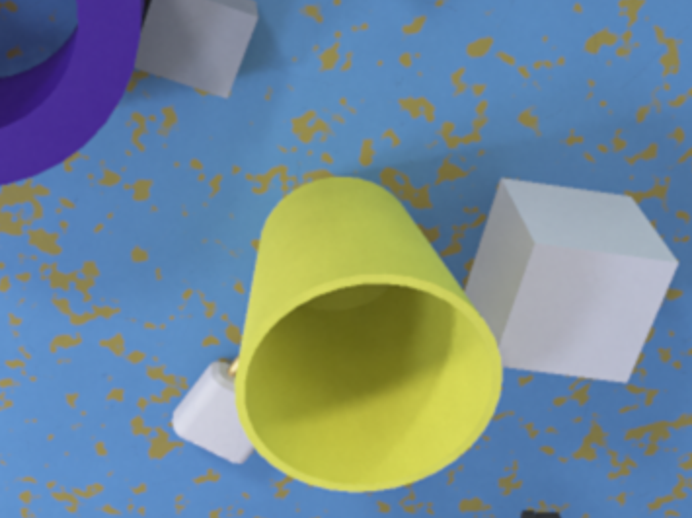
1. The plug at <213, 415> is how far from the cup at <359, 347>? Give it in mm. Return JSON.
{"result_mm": 66}
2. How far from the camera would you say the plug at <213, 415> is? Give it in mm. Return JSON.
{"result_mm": 449}
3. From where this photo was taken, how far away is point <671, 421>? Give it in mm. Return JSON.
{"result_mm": 495}
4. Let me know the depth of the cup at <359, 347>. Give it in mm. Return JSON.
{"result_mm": 428}
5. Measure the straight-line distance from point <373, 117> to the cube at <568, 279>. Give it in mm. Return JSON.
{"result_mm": 86}
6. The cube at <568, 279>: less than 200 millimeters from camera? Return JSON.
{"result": false}
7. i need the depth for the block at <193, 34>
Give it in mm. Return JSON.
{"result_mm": 373}
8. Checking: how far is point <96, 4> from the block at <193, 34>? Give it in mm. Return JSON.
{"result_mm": 46}
